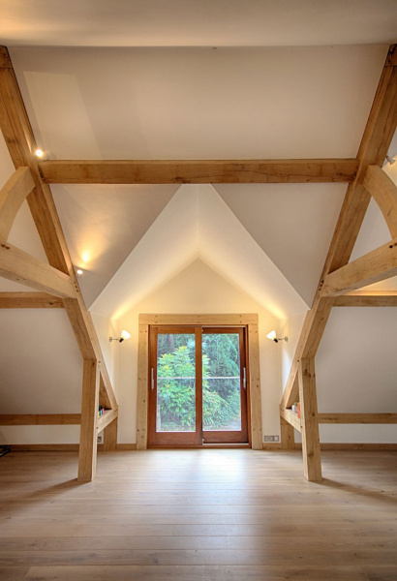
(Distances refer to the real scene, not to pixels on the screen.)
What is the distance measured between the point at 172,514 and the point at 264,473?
1308 mm

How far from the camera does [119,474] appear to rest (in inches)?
138

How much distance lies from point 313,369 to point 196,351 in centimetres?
181

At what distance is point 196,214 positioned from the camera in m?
3.10

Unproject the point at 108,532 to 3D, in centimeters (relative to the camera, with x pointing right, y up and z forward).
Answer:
(-67, -181, 239)

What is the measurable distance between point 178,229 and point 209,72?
143cm

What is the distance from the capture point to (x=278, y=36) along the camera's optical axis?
5.14 feet

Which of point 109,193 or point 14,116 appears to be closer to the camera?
point 14,116

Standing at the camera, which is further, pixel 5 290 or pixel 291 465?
pixel 291 465

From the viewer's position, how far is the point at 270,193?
2557mm

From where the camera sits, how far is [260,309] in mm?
4754

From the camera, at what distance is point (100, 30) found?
1500mm

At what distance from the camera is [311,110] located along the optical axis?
7.11 ft

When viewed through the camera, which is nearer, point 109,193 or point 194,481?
point 109,193

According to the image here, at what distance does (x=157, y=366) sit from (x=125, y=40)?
13.0ft

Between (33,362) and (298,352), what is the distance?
10.2 feet

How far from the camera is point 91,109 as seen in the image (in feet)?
7.04

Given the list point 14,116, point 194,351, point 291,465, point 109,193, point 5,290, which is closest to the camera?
point 14,116

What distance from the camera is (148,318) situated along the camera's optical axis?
4.71m

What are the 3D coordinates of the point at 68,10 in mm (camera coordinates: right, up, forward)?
(-548, 1179, 1343)

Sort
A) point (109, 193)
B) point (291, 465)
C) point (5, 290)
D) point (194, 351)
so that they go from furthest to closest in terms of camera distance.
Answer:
point (194, 351) > point (291, 465) > point (5, 290) > point (109, 193)

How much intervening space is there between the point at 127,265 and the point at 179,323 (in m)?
1.85

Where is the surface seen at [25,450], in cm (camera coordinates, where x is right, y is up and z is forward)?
(-237, -220, 439)
